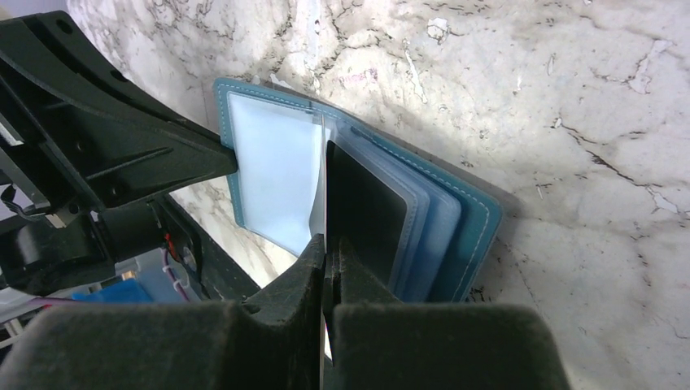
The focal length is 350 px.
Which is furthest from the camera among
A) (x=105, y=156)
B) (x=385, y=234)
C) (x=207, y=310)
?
(x=105, y=156)

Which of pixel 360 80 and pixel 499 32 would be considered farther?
pixel 360 80

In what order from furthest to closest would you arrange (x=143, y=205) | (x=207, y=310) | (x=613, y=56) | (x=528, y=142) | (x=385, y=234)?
(x=143, y=205) → (x=385, y=234) → (x=528, y=142) → (x=613, y=56) → (x=207, y=310)

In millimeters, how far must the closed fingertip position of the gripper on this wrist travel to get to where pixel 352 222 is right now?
12

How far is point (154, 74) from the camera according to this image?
318mm

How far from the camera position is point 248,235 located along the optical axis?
0.278 meters

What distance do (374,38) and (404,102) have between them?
2.8 cm

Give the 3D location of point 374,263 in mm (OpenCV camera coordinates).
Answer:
(11, 27, 146)

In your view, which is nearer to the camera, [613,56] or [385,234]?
[613,56]

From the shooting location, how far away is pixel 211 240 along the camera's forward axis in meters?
0.348

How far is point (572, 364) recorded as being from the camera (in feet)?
0.391

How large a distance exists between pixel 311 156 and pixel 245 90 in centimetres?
4.7

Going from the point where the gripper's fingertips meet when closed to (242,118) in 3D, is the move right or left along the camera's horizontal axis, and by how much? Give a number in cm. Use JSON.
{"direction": "left", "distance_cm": 4.9}

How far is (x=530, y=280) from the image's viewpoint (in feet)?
0.396

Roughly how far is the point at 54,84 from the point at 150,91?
19.0cm

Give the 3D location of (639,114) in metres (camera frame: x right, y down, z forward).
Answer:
(0.072, -0.021, 0.086)

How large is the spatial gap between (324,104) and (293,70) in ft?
0.088

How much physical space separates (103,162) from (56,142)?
0.023m

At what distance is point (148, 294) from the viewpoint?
2.456ft

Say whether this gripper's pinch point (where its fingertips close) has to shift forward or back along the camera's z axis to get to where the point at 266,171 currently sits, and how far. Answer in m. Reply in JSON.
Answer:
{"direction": "forward", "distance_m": 0.050}

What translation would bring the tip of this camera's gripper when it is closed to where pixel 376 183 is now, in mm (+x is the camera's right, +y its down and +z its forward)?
(18, -24, -15)

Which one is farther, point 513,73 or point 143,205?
point 143,205

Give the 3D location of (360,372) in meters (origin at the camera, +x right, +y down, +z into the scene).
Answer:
(0.001, 0.015, 0.030)

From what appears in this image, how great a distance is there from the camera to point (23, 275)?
12.56 inches

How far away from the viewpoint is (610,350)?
4.28 inches

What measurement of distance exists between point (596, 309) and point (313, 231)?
0.429ft

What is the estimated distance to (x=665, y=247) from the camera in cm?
9.1
